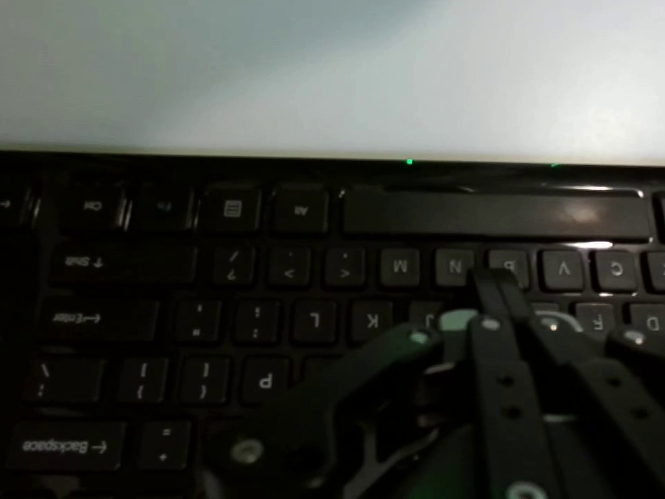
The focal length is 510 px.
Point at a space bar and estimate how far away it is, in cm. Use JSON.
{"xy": [495, 215], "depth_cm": 18.5}
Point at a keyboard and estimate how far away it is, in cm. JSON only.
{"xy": [399, 268], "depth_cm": 17.7}
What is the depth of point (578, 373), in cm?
10.0
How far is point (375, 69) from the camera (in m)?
0.22
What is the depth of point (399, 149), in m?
0.21
